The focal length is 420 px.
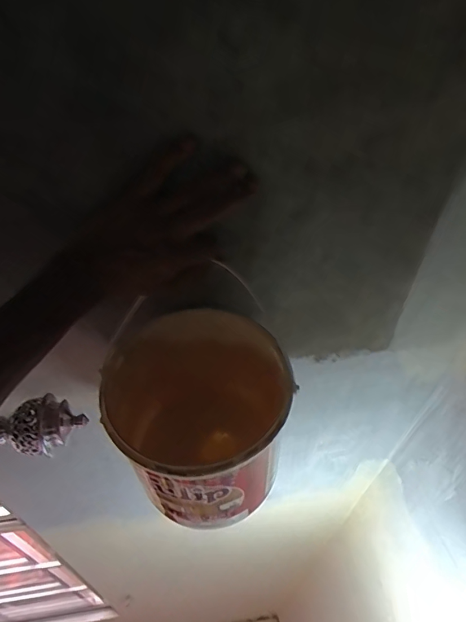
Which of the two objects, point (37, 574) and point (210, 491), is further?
point (37, 574)

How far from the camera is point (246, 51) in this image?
29.7 centimetres

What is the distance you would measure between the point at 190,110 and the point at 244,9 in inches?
3.09

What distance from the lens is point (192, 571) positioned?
2107 millimetres

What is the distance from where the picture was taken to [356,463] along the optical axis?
87.7 cm

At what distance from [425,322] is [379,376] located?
4.85 inches

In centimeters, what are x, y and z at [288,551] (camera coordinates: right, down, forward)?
(29.2, 126.3, 221.1)

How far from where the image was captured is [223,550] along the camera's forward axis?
7.012ft

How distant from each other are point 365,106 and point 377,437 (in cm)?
63.8

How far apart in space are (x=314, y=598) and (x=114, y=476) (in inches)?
77.78

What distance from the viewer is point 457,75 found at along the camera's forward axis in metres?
0.326

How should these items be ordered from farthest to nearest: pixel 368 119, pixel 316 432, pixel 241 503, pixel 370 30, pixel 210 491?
pixel 316 432 > pixel 241 503 > pixel 210 491 > pixel 368 119 > pixel 370 30

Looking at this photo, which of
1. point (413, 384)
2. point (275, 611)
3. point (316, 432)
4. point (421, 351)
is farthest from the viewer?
point (275, 611)

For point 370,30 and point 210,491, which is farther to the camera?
point 210,491

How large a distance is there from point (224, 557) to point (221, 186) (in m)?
2.256

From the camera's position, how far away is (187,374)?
0.549 m

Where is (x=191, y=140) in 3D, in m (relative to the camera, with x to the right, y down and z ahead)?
(-0.034, -0.141, 0.347)

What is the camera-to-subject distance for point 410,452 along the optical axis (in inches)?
31.50

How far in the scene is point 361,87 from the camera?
12.92 inches

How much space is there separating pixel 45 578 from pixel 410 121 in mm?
1620

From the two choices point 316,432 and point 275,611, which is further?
point 275,611

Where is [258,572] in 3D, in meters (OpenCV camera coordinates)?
(0.132, 1.379, 2.220)

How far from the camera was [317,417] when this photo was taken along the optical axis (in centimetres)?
71.0
